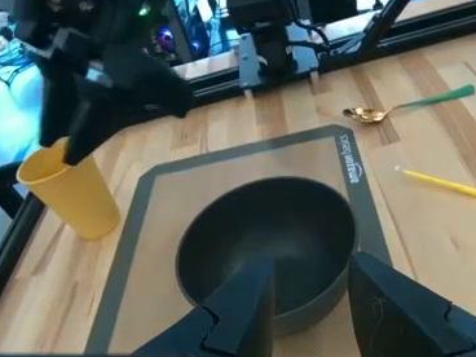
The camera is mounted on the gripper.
### which direction does the yellow cup need to be dragged to reach the bowl at (267, 241), right or left?
right

### Is the yellow cup narrower than 4 cm or not? Write 1 for yes and 0 for no.
0

